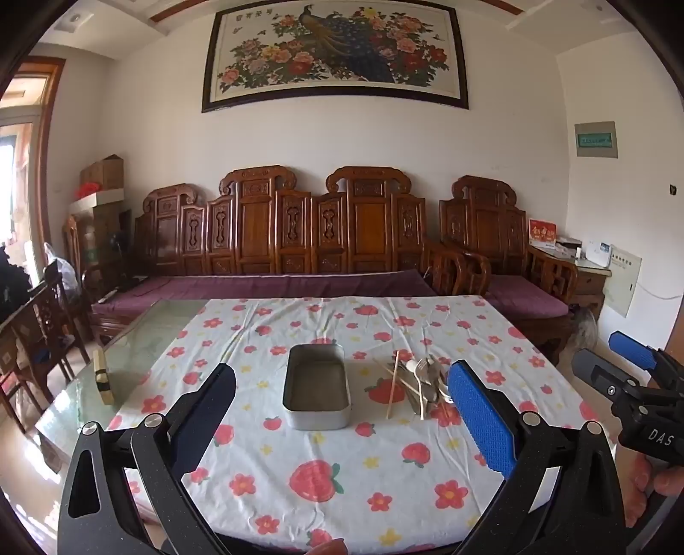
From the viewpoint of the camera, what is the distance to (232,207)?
1533mm

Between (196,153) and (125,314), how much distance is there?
1156 millimetres

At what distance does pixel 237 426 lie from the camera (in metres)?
0.42

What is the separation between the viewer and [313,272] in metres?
1.59

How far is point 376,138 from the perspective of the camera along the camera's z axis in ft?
4.73

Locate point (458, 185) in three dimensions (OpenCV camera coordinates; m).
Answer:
(0.759, -0.688, 1.500)

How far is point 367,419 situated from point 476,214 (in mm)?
1554

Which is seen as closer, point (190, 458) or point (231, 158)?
point (190, 458)

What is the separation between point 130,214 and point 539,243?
3.18m

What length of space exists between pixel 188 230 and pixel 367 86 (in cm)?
152.2

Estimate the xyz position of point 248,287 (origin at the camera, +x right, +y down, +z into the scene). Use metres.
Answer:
(-0.509, -0.020, 1.378)

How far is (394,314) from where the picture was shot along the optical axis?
852 millimetres

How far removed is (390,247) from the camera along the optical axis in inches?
61.77

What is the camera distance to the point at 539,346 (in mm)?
1136

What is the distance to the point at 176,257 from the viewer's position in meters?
1.58

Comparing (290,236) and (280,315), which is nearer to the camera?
(280,315)

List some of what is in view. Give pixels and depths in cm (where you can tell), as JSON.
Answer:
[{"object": "metal tin", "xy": [316, 390], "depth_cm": 53.0}, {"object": "strawberry-print tablecloth", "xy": [325, 479], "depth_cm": 33.3}, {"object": "glass tabletop", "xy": [140, 341]}, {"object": "small block", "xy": [101, 378]}]

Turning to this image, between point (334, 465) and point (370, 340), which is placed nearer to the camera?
point (334, 465)
